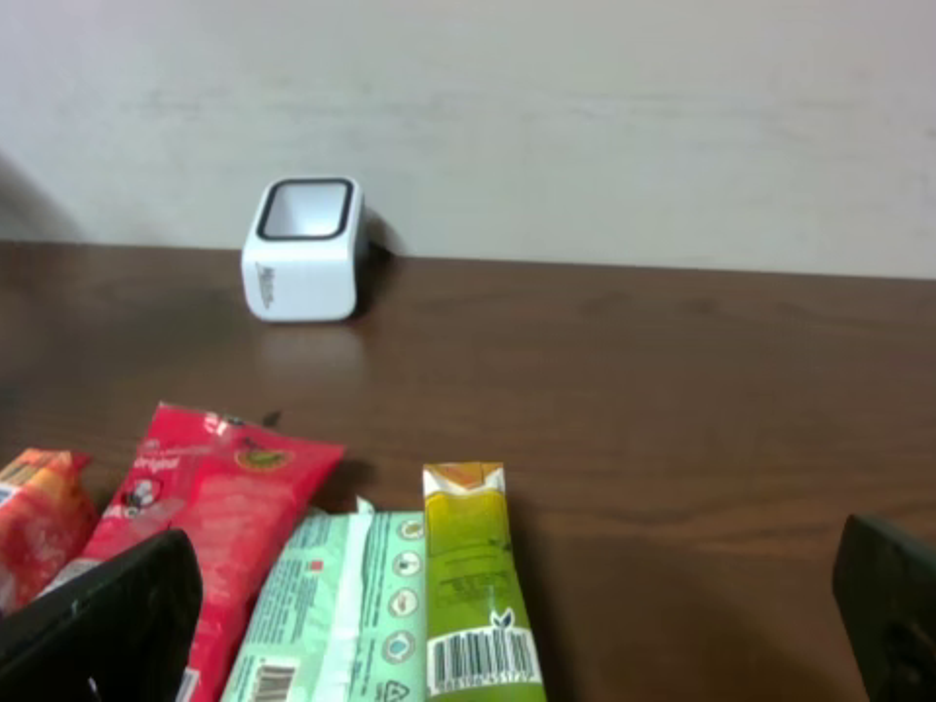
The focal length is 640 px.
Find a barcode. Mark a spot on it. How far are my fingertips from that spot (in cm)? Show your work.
Where the fingertips would meet: at (503, 580), depth: about 9.5 cm
Barcode: at (478, 656), depth: about 19.9 cm
Forward = object depth - fingertip depth = 19.9 - 9.5 = 10.4 cm
Right of the fingertips: about -0.8 cm
Down from the fingertips: about 6.3 cm
Straight-line distance = sqrt(forward^2 + right^2 + down^2) = sqrt(10.4^2 + (-0.8)^2 + 6.3^2) = 12.2 cm
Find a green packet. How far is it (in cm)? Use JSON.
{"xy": [336, 632], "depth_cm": 24.8}
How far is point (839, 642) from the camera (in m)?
0.266
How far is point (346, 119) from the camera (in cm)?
57.6
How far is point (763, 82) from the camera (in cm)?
51.9
